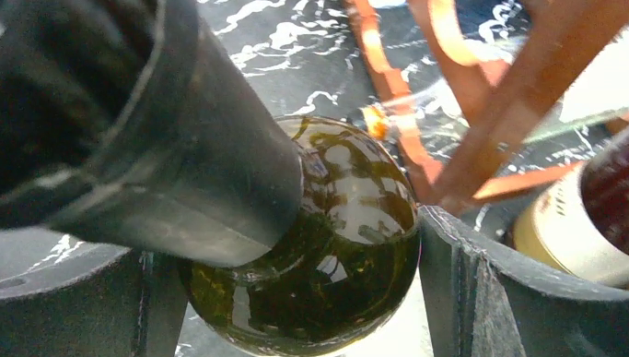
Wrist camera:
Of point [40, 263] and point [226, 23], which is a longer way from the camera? point [226, 23]
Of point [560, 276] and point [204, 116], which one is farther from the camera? point [560, 276]
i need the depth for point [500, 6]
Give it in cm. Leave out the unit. 44.6
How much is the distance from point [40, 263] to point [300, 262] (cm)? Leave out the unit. 28.5
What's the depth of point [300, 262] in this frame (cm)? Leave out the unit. 10.1
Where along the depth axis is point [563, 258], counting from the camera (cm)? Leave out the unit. 24.4
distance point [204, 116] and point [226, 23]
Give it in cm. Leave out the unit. 40.5
